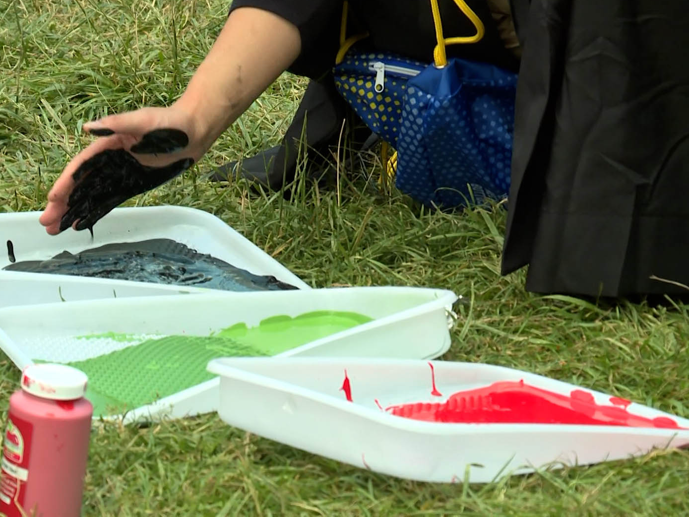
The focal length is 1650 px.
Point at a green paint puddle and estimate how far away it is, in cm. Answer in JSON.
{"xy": [192, 356], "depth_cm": 139.2}
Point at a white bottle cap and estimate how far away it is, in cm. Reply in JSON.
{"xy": [54, 381], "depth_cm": 110.1}
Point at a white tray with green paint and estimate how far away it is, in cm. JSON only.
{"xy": [212, 328], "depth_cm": 147.0}
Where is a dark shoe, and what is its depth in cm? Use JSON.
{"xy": [255, 169], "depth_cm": 189.6}
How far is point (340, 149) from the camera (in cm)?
185.0
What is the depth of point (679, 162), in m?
1.465
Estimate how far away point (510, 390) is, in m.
1.329
